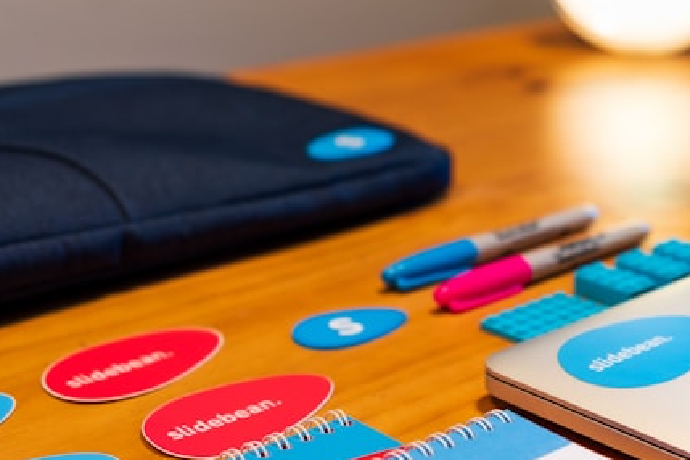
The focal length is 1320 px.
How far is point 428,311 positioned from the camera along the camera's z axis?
714 mm

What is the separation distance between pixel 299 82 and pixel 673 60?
14.5 inches

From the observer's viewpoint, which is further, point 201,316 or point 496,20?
point 496,20

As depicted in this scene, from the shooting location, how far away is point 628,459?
1.75ft

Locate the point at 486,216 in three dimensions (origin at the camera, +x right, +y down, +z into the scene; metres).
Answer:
(0.09, -0.01, 0.86)

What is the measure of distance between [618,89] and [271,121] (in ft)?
1.32

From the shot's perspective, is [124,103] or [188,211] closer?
[188,211]

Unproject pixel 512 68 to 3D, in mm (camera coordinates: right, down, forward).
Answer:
(160, -155, 1255)

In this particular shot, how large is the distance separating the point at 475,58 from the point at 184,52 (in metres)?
0.71

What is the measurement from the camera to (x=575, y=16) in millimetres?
1282

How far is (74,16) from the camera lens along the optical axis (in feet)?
5.88

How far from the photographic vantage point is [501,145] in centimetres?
101

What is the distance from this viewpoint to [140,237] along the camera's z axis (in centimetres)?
75

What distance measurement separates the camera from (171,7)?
1876 mm

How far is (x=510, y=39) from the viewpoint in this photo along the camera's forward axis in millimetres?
1377

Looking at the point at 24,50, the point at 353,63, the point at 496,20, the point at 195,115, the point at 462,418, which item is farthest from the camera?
the point at 496,20

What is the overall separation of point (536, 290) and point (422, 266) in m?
0.07

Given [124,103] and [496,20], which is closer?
[124,103]

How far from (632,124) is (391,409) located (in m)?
0.53

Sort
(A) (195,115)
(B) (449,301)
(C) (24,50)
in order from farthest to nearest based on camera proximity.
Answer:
(C) (24,50) > (A) (195,115) > (B) (449,301)

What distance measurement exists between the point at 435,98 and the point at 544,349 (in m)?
0.58

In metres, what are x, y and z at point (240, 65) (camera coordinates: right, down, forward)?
(-0.15, -0.24, 1.97)

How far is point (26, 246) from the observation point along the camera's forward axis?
71cm
